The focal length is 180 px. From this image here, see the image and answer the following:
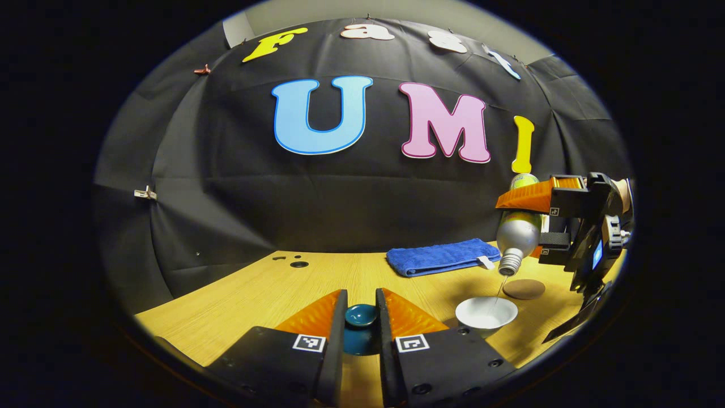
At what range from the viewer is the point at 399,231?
2.017 feet

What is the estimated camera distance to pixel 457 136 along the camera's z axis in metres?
0.53

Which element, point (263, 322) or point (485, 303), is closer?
point (485, 303)

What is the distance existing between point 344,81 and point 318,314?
662 millimetres

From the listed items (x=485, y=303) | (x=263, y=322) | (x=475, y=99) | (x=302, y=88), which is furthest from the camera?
(x=475, y=99)

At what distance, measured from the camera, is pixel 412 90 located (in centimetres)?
48.0

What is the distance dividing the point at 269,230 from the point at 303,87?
57.6 centimetres

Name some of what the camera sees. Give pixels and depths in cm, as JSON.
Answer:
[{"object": "lid", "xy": [361, 314], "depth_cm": 11.1}]

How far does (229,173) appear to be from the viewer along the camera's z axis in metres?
0.50

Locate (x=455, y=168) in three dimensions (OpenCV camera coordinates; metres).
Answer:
(0.331, -0.156, 0.565)

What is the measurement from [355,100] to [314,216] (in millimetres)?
451

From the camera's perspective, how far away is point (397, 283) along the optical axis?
37.3 cm

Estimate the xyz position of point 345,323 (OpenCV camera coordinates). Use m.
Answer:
(-0.011, 0.095, 0.105)

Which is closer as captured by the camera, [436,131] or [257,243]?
[436,131]

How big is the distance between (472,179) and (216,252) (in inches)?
39.82

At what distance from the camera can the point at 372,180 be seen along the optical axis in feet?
1.84

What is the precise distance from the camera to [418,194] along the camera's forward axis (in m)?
0.58

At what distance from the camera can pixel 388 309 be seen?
0.342ft
